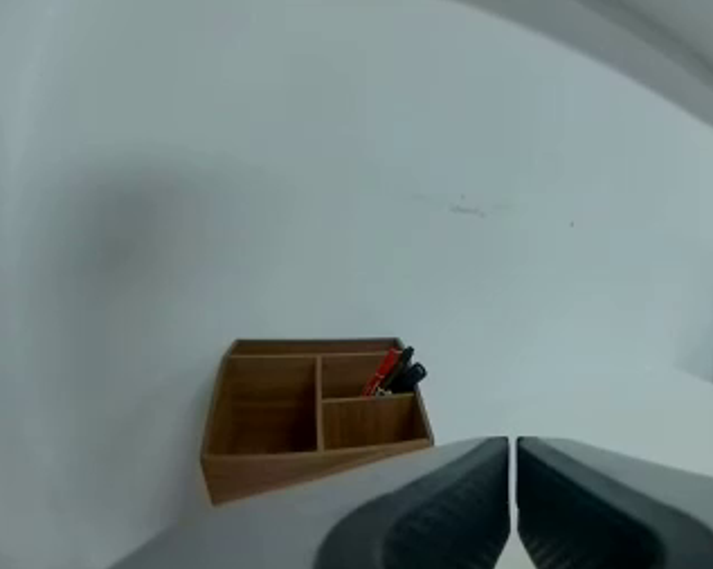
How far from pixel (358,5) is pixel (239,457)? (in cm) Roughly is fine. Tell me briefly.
Approximately 50 cm.

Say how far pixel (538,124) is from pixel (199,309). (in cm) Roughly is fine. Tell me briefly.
I'd say 50 cm.

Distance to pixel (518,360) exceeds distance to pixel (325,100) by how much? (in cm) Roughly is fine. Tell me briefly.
I'd say 7 cm.

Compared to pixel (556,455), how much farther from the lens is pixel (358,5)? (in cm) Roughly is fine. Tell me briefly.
29 cm.

